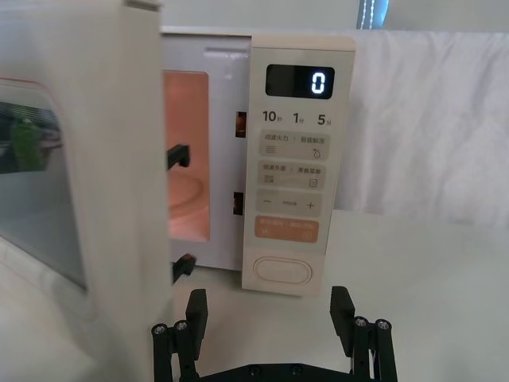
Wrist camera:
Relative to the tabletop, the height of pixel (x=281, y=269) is 4.5 cm.
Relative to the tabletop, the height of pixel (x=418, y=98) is 18.7 cm.
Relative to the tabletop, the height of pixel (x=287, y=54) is 23.5 cm.
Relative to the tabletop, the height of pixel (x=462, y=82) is 21.7 cm.
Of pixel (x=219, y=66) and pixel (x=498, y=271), pixel (x=498, y=271) is lower.
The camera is 22.9 cm above the tabletop.
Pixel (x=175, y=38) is 24.3 cm above the tabletop.
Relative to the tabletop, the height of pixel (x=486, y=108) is 17.9 cm.
